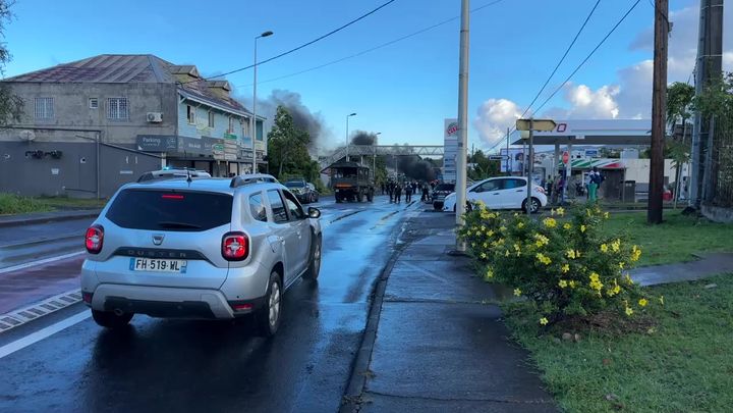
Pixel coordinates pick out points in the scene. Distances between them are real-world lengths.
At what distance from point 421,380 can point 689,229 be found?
11.4 m

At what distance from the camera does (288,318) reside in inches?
273

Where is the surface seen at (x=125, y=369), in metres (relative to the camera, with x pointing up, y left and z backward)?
(-1.44, 2.12, -5.07)

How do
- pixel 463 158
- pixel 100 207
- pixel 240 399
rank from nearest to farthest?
pixel 240 399 → pixel 463 158 → pixel 100 207

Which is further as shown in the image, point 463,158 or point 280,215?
point 463,158

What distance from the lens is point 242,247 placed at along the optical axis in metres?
5.45

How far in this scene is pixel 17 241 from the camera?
578 inches

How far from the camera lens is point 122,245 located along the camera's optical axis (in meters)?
5.46

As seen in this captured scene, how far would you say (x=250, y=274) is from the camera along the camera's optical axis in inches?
216

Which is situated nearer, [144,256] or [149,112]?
[144,256]

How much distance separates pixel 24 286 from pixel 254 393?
5.86 m

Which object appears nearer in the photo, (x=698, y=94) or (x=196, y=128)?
(x=698, y=94)

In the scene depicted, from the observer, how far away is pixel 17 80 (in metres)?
37.2

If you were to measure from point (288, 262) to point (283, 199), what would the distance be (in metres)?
0.96

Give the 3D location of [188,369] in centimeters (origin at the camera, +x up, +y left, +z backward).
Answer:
(-144, 157, -510)

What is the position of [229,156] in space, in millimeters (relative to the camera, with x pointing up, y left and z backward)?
(3639, 9990, -42000)

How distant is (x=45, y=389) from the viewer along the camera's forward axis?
15.1 feet

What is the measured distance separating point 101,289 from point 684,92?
21.2 metres

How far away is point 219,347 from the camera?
5.77 m

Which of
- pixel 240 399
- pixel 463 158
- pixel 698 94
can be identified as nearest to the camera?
pixel 240 399

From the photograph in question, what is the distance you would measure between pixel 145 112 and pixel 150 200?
33386mm

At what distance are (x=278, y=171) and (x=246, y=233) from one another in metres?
56.7

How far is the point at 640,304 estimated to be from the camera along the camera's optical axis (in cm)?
546
